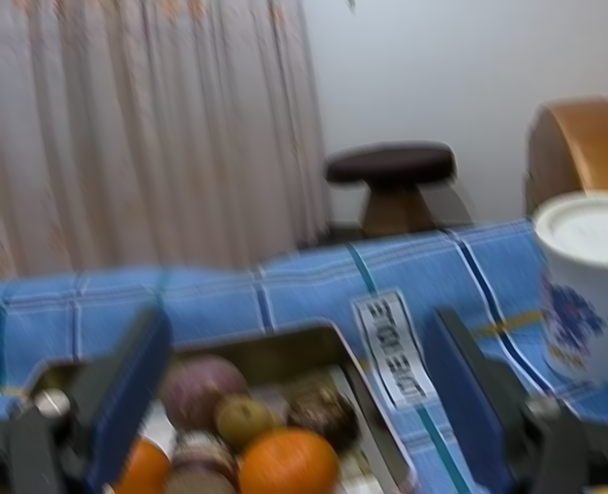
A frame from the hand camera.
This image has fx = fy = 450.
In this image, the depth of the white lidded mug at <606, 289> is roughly 0.20 m.
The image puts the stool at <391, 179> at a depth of 1.89 m.
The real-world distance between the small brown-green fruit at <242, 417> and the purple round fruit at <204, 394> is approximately 0.03 m.
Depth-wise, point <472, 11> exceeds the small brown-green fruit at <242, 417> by 1.77 m.
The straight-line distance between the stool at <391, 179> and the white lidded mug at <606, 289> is 1.74 m.
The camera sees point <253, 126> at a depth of 2.01 m.
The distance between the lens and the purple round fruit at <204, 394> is 0.23 m.
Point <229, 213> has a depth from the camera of 1.90 m.
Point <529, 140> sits 1.67 m from the camera.
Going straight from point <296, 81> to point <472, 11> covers 1.03 m.
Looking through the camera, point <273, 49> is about 2.08 m away.
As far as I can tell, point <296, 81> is 2.27 m from the camera.
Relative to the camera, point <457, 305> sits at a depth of 0.30 m.
